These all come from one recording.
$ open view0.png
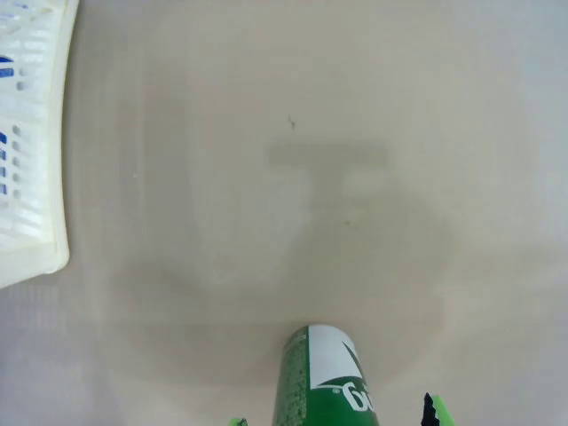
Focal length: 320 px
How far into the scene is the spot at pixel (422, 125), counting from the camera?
Looking through the camera, the spot at pixel (422, 125) is about 204 mm away.
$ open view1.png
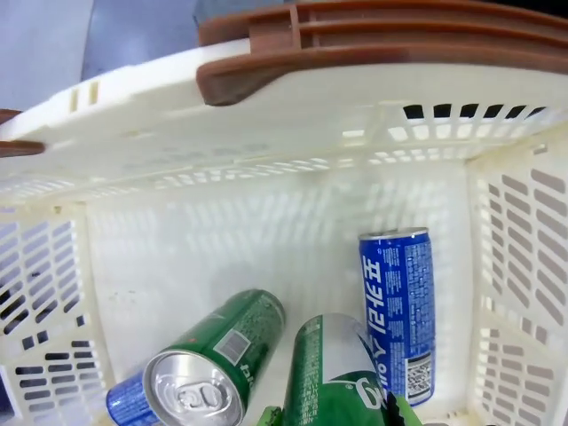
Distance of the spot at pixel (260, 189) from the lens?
The camera sees the spot at pixel (260, 189) at a depth of 247 mm.
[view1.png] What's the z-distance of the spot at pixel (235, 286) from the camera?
The camera depth at the spot at pixel (235, 286) is 268 mm.
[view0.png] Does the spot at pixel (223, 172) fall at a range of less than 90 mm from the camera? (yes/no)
no
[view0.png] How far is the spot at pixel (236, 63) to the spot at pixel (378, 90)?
distance from the spot at pixel (236, 63) to the spot at pixel (378, 90) is roughly 93 mm
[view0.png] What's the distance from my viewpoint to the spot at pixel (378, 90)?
The spot at pixel (378, 90) sits 194 mm from the camera.
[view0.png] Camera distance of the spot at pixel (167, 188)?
The distance between the lens and the spot at pixel (167, 188) is 210 mm.
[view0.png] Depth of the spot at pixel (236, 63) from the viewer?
The z-distance from the camera to the spot at pixel (236, 63) is 182 mm.
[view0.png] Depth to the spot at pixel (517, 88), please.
The z-distance from the camera to the spot at pixel (517, 88) is 194 mm.
